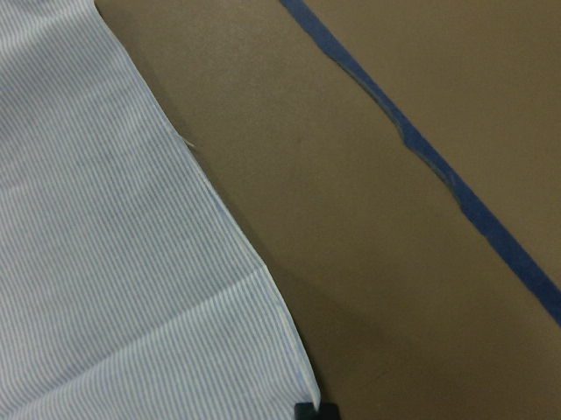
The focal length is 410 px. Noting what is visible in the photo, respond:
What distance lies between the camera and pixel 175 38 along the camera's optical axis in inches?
9.02

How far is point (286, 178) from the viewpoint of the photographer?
20.4cm

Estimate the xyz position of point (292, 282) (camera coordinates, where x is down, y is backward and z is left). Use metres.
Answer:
(0.035, -0.194, -0.005)

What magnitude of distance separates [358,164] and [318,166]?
2.0 centimetres

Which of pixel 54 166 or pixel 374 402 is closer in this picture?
pixel 374 402

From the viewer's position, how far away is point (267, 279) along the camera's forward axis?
19.4 centimetres

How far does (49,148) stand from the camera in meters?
0.226

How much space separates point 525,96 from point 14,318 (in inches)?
11.05

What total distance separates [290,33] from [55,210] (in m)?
0.159

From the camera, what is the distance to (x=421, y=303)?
18.4 cm

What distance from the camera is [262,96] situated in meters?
0.214

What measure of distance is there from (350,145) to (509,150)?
0.243 ft

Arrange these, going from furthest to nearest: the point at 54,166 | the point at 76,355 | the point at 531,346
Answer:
the point at 54,166, the point at 76,355, the point at 531,346

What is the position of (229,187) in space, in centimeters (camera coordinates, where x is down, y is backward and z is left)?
(-1.1, -20.8, 2.7)

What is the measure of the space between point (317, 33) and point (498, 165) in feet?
0.372

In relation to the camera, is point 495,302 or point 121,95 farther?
point 121,95

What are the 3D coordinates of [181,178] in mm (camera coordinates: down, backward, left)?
(-16, -212, 52)

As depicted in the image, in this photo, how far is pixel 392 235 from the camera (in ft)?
0.628

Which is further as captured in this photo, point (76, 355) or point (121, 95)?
point (121, 95)

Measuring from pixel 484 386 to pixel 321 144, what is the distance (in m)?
0.132

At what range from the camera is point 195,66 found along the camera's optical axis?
224 mm

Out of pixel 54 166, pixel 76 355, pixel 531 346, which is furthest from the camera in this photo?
pixel 54 166

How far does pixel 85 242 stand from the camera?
213mm
